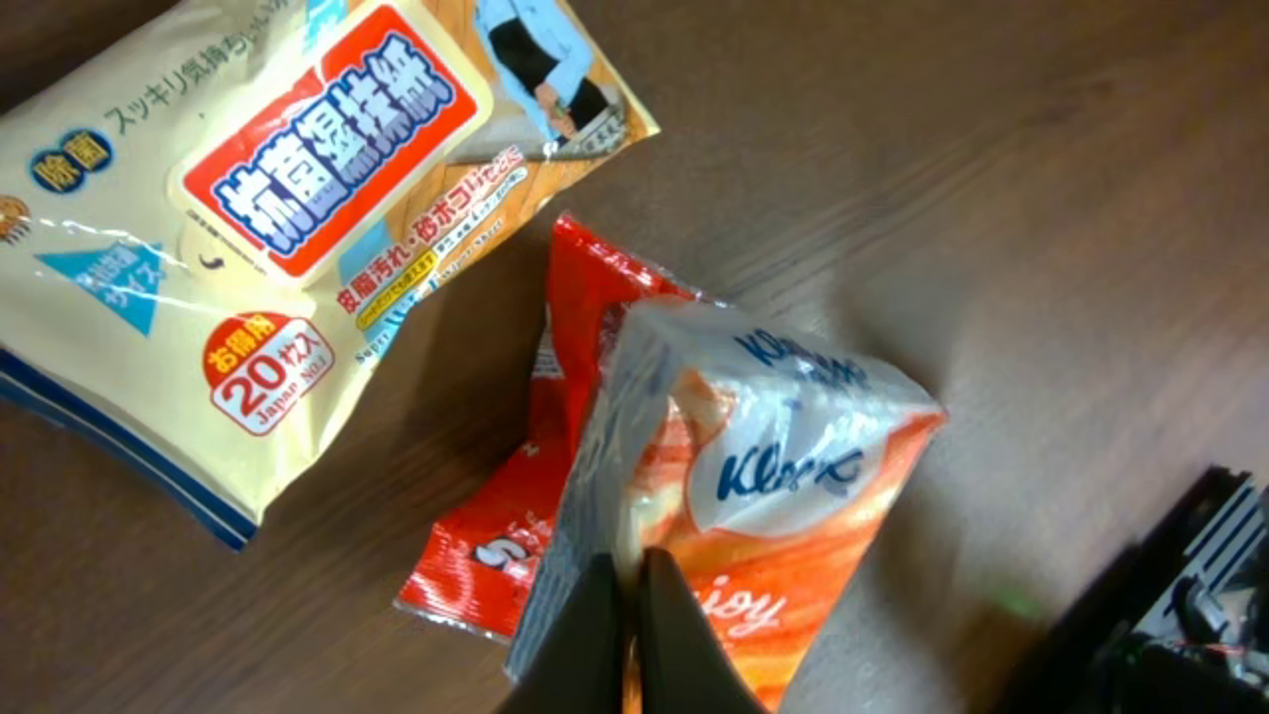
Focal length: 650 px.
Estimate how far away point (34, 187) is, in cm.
17.2
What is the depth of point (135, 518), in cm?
21.8
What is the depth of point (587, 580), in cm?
8.2
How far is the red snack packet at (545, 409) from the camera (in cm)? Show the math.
Real span ≈ 14.9 cm
Edge pixels: (429, 617), (631, 257)
Span in pixels = √((631 - 429)² + (617 - 257)²) = 413 px
Depth = focal length × real span / span in pixels = 650 × 14.9 / 413 = 23.5 cm
